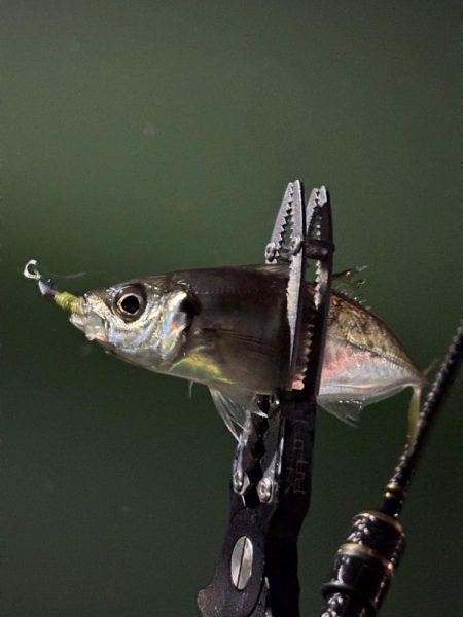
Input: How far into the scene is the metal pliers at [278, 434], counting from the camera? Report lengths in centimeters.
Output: Around 46.8cm.
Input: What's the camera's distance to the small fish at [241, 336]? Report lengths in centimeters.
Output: 46.1cm.
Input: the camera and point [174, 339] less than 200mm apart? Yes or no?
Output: no
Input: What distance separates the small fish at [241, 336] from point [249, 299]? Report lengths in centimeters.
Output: They're about 1.6cm apart.
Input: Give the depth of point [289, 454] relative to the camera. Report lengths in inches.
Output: Estimated at 18.2in.
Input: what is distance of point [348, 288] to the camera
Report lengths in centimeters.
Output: I'd say 51.0cm.
